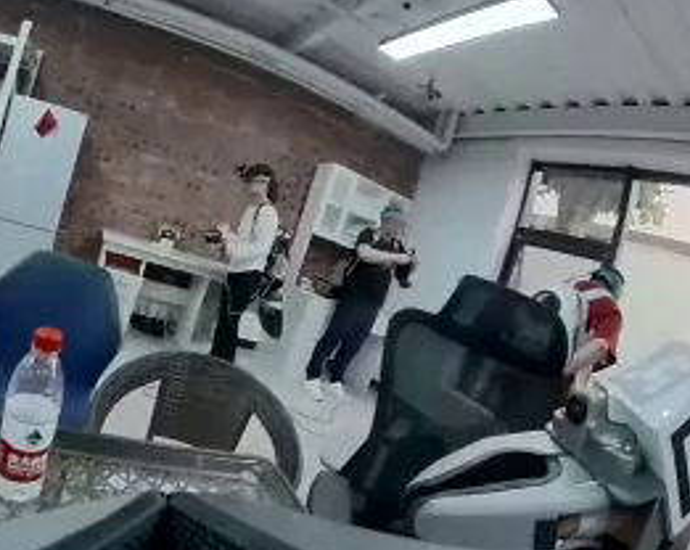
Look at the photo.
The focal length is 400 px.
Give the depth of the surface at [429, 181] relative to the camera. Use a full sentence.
The camera is separated from the surface at [429, 181] by 4.53 m.
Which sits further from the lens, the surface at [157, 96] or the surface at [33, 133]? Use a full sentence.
Of the surface at [33, 133] and the surface at [157, 96], the camera is farther from the surface at [157, 96].
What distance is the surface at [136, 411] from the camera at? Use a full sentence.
The camera sees the surface at [136, 411] at a depth of 1.71 m.
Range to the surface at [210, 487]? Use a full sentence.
The surface at [210, 487] lies at roughly 0.58 m from the camera.
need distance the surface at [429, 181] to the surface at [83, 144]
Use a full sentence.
The surface at [429, 181] and the surface at [83, 144] sit about 3.47 m from each other.
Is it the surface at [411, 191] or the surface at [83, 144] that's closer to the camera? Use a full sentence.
In the comparison between the surface at [411, 191] and the surface at [83, 144], the closer to the camera is the surface at [83, 144].
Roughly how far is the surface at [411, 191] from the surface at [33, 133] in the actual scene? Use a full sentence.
distance from the surface at [411, 191] to the surface at [33, 133] is roughly 3.74 m
